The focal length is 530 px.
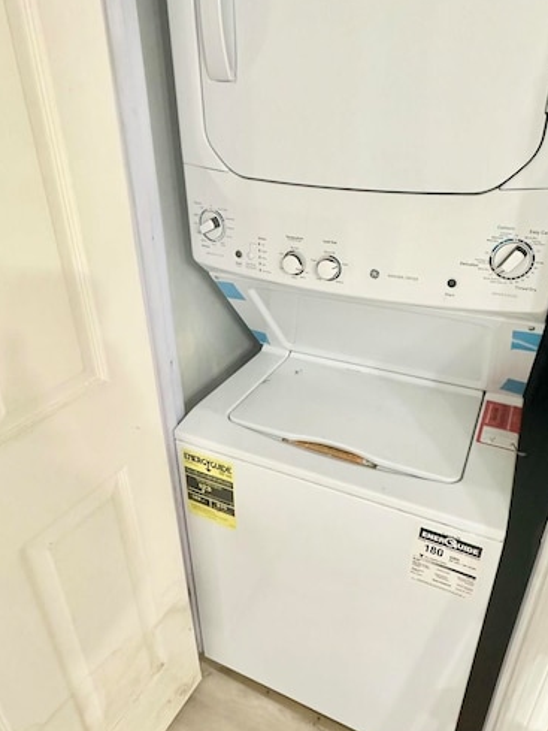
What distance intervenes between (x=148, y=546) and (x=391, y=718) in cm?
66

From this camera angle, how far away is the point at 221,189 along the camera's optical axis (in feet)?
3.19

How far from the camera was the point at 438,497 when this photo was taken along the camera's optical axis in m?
0.91

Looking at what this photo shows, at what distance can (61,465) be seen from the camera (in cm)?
88

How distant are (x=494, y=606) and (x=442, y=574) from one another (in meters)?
0.34

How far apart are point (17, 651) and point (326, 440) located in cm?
61

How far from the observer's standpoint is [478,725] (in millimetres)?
1269

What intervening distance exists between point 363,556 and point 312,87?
0.82 m

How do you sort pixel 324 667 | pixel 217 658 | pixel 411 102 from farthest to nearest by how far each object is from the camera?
pixel 217 658, pixel 324 667, pixel 411 102

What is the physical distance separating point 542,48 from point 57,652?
121 centimetres

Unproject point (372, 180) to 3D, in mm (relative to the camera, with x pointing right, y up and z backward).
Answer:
(161, 300, -838)

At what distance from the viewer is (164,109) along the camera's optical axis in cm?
102

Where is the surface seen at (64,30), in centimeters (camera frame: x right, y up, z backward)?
(-28, 46, -73)

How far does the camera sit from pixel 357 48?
76cm

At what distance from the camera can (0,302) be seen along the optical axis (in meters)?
0.72

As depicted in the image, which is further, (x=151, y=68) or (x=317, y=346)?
(x=317, y=346)

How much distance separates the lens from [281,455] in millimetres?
1017

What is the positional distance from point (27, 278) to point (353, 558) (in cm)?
74

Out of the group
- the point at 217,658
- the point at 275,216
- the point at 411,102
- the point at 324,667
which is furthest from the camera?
the point at 217,658

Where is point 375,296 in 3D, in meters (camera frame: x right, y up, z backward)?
(0.18, 0.12, -0.93)

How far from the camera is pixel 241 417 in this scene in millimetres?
1117

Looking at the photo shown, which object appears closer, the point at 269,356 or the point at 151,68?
the point at 151,68

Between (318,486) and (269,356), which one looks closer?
(318,486)
